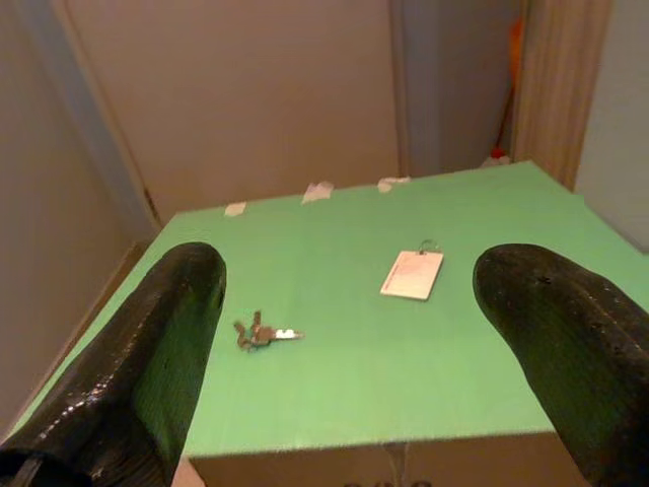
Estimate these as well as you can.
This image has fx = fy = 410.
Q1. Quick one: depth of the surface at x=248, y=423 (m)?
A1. 0.328 m

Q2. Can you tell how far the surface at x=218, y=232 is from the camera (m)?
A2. 0.637 m

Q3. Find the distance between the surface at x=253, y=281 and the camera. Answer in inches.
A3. 19.5 in

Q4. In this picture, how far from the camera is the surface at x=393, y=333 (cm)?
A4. 38.2 cm

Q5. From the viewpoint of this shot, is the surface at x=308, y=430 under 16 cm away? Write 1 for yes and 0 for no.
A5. 0

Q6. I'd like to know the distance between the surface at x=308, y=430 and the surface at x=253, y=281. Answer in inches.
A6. 8.6 in

